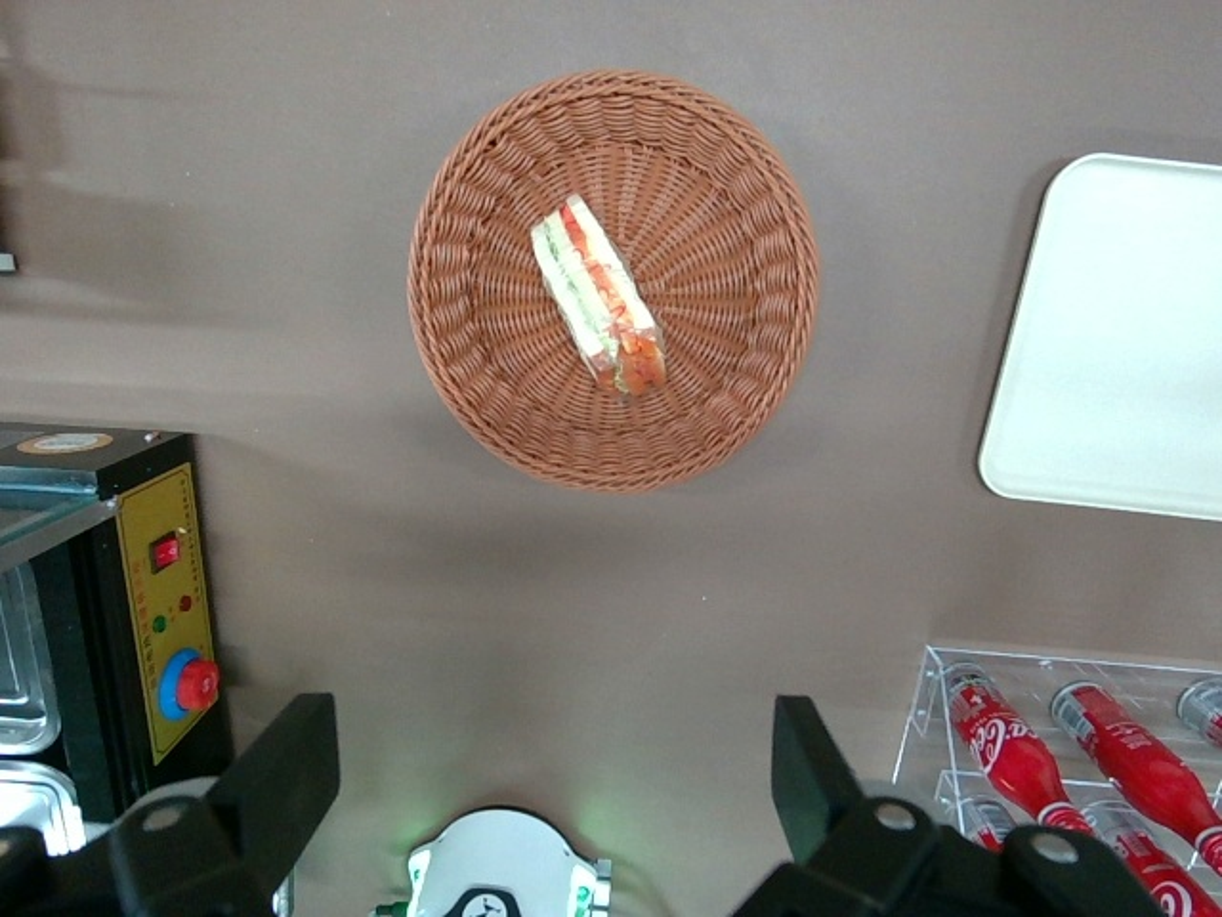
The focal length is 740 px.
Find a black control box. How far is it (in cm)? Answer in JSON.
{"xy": [163, 633], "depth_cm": 59.0}
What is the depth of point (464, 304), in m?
0.568
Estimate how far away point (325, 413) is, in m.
0.619
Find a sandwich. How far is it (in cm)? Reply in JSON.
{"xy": [596, 295], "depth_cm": 47.8}
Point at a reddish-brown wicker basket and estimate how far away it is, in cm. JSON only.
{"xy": [480, 365], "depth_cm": 57.7}
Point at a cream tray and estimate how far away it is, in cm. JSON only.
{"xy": [1127, 344], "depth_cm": 57.7}
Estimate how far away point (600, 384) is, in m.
0.589
